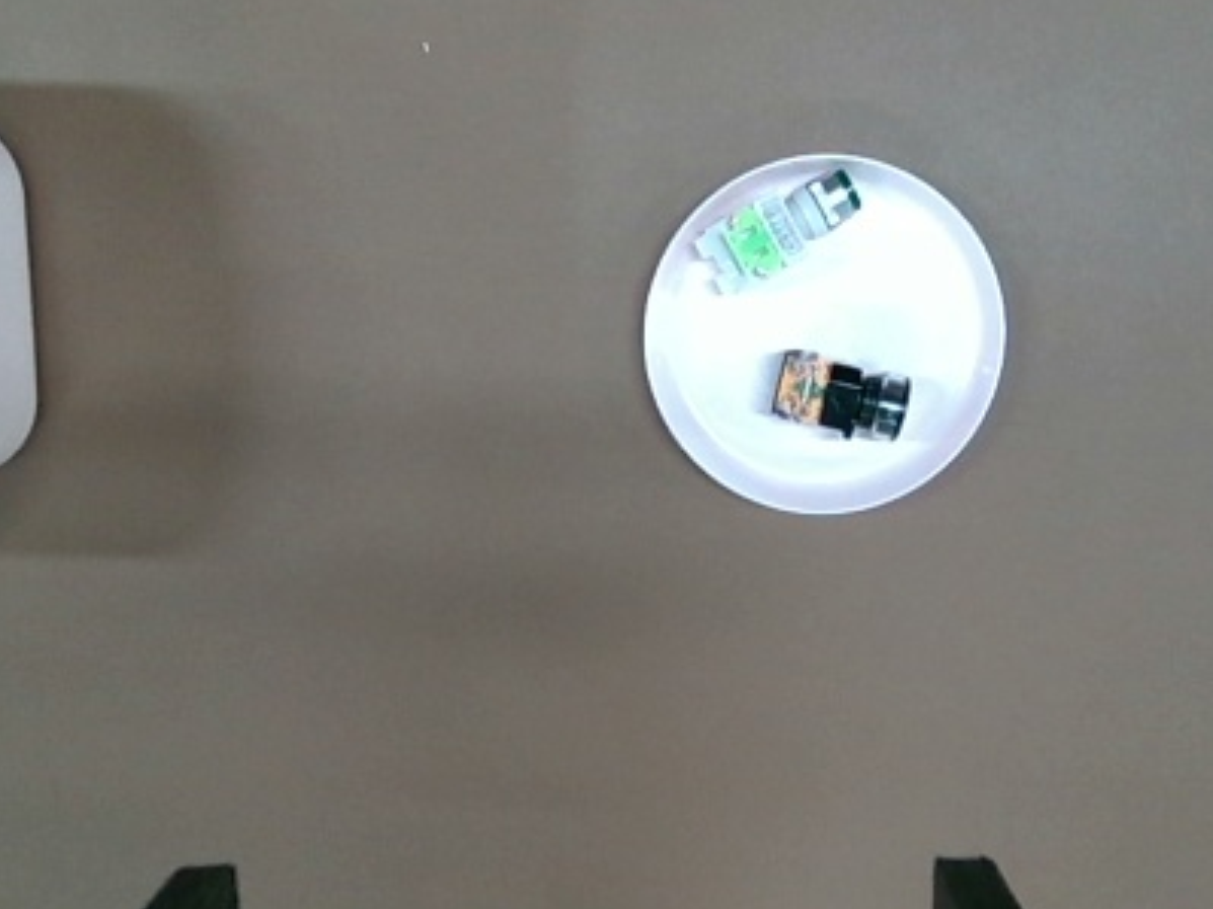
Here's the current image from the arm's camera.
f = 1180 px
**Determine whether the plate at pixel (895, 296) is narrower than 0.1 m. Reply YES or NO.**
NO

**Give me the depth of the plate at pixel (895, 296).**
Its depth is about 61.3 cm.

